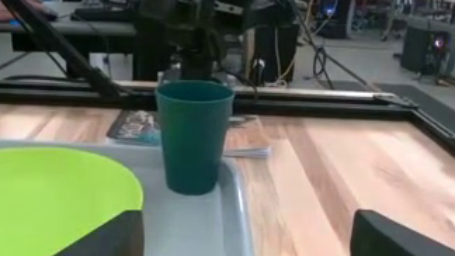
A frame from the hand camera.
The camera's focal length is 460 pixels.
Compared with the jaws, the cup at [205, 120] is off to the left.
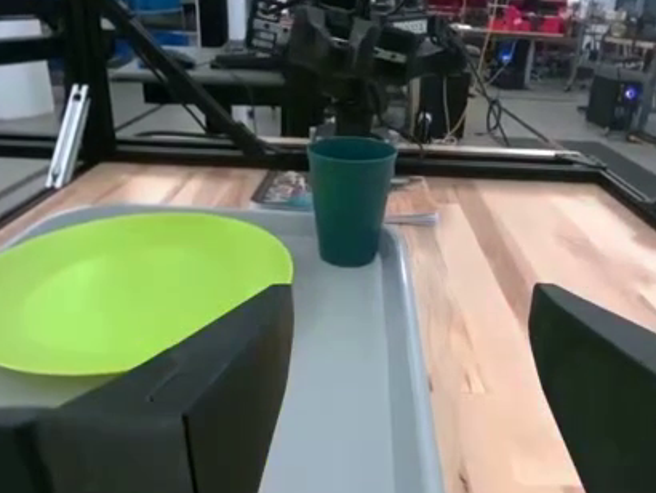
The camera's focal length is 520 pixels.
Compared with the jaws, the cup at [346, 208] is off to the left.
